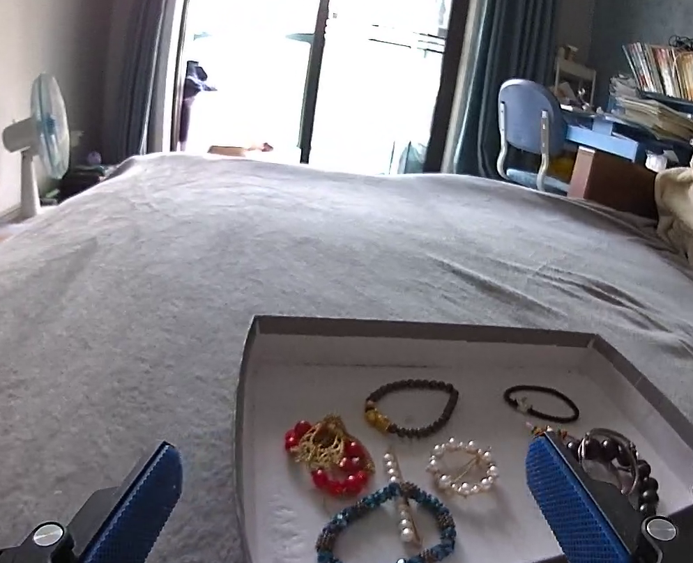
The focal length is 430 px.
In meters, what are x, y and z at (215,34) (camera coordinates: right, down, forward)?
(-0.887, -1.696, 2.479)

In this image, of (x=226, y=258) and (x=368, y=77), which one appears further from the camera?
(x=368, y=77)

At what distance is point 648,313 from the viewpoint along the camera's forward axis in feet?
1.695

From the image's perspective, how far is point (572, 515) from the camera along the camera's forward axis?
75 mm

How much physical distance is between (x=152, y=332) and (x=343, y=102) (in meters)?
2.564

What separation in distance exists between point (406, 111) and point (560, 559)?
2741mm

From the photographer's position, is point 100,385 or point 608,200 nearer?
point 100,385

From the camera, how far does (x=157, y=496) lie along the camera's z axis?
86 millimetres

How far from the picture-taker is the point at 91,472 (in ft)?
0.564

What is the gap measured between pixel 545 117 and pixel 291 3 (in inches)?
75.78

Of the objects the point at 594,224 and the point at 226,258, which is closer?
the point at 226,258

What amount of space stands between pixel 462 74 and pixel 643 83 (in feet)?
3.613

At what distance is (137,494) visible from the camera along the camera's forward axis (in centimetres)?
7.7

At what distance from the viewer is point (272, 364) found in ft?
0.940

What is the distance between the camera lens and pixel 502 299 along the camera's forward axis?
1.537ft

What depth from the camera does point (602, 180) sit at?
110.4cm

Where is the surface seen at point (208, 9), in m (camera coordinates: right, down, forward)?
(-0.931, -1.861, 2.378)

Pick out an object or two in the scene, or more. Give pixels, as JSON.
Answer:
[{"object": "pearl ring-shaped brooch", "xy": [463, 467]}, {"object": "blue beaded bracelet", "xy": [385, 534]}, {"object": "brown bead bracelet", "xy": [412, 410]}]
